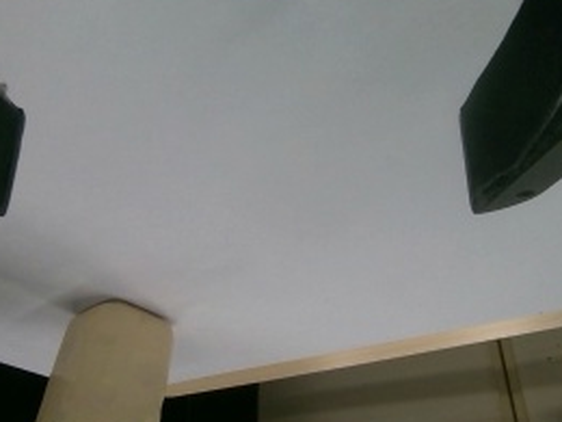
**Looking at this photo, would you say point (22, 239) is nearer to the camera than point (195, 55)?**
No.

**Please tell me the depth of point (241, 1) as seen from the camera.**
Approx. 19.3 cm.

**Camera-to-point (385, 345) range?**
Approx. 53.5 cm.

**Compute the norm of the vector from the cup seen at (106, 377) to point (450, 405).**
Approx. 134.5 cm.

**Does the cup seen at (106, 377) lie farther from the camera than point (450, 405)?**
No.

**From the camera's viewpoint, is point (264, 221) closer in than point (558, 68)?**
No.

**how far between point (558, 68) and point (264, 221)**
Approx. 26.1 cm.

